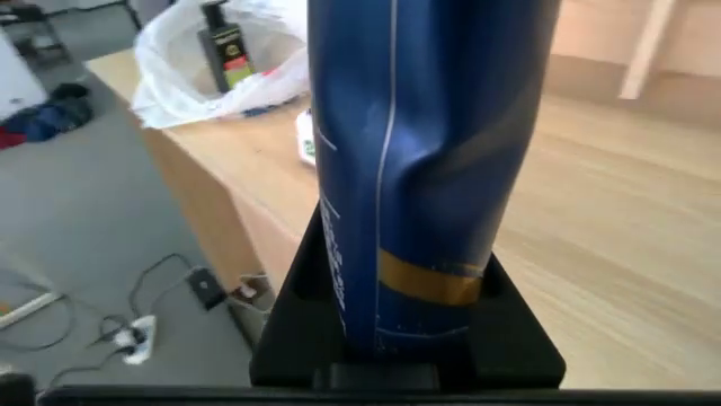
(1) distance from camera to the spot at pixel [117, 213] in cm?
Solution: Maybe 200 cm.
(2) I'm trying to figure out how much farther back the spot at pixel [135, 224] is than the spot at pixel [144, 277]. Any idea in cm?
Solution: It's 29 cm farther away.
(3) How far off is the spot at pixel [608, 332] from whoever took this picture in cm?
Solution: I'd say 24 cm.
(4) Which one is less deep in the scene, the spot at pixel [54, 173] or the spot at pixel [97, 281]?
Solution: I'd say the spot at pixel [97, 281].
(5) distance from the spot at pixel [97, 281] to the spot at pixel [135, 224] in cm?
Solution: Straight line: 34 cm.
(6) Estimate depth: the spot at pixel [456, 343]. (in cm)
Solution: Somewhere near 7 cm.
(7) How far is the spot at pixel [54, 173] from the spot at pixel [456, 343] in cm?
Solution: Just about 323 cm.
